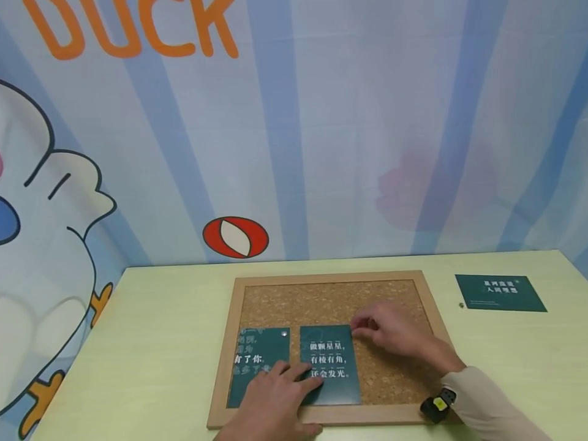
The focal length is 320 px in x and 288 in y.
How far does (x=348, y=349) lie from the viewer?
1.790 ft

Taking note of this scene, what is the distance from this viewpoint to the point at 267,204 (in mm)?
622

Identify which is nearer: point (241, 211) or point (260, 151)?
point (260, 151)

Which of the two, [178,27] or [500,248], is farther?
[500,248]

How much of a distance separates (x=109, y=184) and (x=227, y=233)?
9.54 inches

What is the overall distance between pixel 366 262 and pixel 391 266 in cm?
5.5

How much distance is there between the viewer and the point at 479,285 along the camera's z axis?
2.122ft

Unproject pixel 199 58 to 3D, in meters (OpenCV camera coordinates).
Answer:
(-0.132, -0.249, 0.442)

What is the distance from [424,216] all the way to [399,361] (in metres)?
0.312

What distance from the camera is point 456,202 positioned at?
618 mm

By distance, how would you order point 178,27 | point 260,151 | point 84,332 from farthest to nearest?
1. point 84,332
2. point 260,151
3. point 178,27

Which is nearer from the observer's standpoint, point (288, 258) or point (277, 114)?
point (277, 114)

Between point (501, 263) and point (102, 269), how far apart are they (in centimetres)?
84.8

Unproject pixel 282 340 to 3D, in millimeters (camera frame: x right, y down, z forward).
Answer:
(-20, 237, 567)

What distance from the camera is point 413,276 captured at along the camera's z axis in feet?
2.185

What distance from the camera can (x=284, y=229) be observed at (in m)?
0.670

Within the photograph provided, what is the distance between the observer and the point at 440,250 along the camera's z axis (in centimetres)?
71.9

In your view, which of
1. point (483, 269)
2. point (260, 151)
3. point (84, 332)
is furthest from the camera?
point (483, 269)

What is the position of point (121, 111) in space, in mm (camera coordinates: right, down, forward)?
(-266, -185, 491)

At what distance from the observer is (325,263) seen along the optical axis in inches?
28.22

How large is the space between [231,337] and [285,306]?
0.118 m

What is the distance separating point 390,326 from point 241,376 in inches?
10.19

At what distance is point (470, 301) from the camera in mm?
617
